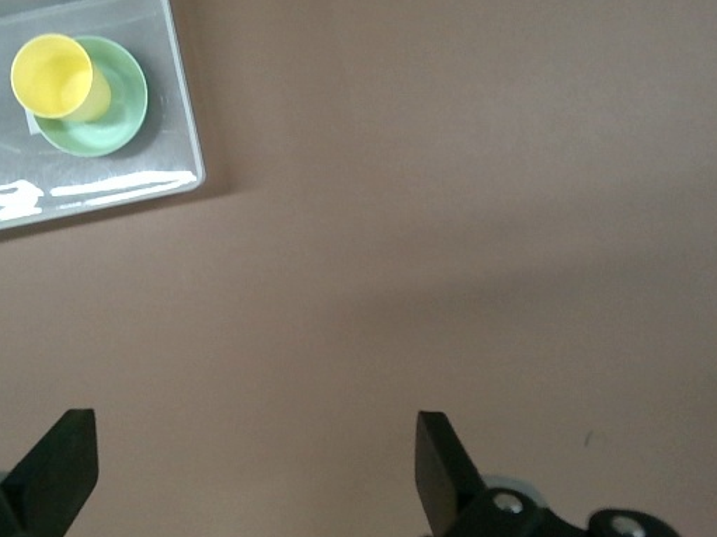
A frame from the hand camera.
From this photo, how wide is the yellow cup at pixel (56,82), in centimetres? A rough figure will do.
~8 cm.

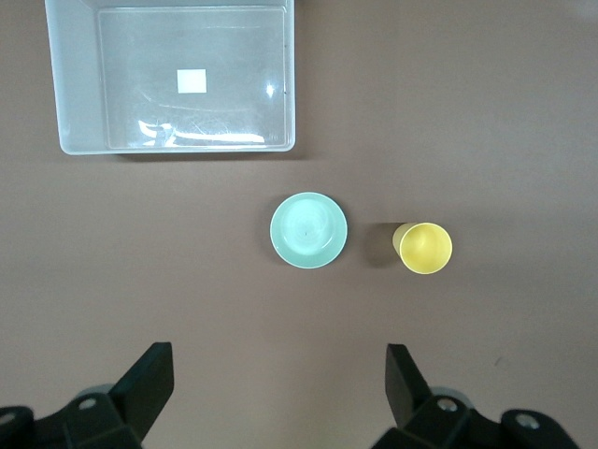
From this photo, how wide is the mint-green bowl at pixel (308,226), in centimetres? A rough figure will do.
~12 cm.

